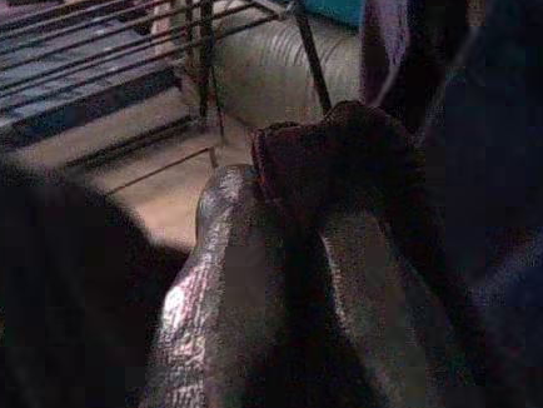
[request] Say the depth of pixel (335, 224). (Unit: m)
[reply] 0.071 m
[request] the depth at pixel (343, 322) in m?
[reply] 0.060 m
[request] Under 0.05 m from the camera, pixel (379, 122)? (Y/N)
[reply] N
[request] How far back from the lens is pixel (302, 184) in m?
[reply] 0.076 m
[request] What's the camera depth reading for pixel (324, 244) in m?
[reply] 0.069 m
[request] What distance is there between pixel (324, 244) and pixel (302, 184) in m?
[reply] 0.012 m
